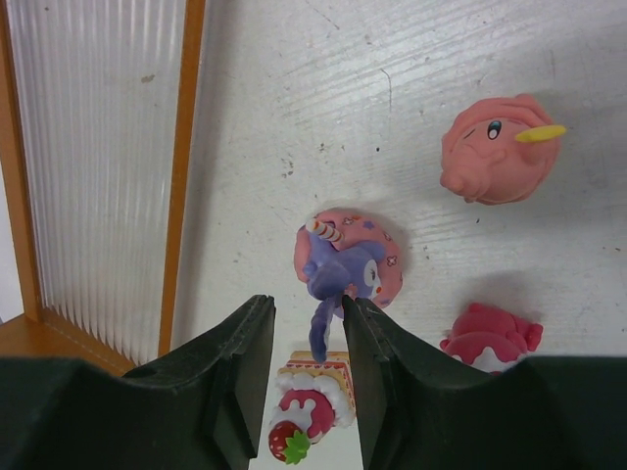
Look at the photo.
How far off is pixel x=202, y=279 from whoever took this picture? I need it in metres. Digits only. 0.292
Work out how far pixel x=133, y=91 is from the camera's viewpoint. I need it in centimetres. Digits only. 25.3
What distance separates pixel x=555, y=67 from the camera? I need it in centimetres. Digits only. 15.5
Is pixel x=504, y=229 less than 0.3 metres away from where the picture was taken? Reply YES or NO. YES
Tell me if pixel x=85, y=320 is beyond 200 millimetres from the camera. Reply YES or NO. YES
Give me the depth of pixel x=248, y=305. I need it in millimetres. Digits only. 123
